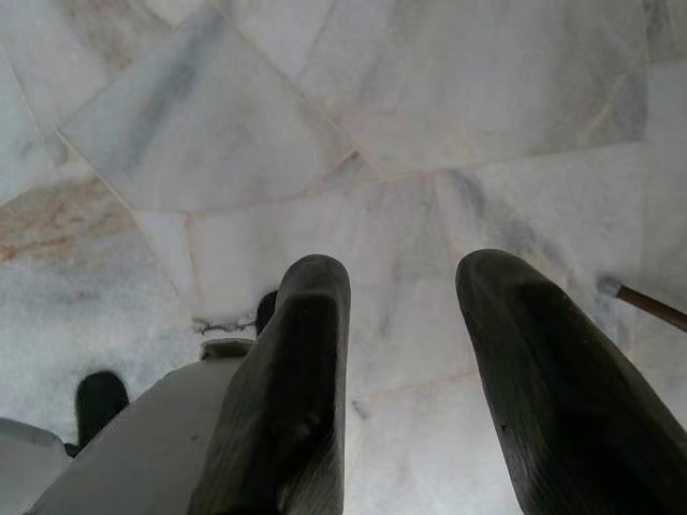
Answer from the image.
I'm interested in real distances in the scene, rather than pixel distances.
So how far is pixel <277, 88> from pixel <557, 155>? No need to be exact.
They're about 46cm apart.
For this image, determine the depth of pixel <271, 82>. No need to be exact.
It's 67cm away.
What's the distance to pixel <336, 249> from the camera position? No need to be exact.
About 66cm from the camera.
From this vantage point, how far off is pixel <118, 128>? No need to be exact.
Depth: 66cm.
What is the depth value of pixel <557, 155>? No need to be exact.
Approximately 69cm.
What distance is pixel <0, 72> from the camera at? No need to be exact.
About 66cm from the camera.
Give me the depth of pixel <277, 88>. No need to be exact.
Approximately 67cm.
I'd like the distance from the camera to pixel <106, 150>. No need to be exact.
Estimated at 65cm.
